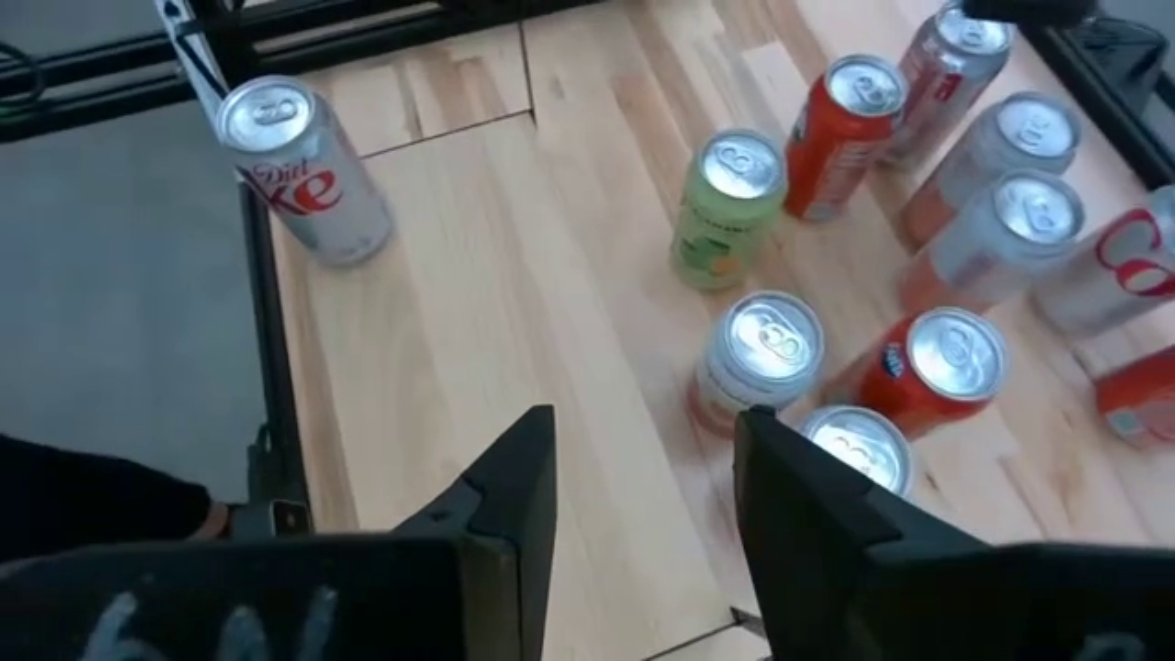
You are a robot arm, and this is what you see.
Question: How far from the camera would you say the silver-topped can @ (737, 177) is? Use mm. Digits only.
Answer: 372

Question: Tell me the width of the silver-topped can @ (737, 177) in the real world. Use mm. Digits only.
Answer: 60

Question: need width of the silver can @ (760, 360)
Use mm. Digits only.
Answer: 60

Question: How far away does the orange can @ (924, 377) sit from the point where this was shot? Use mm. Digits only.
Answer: 320

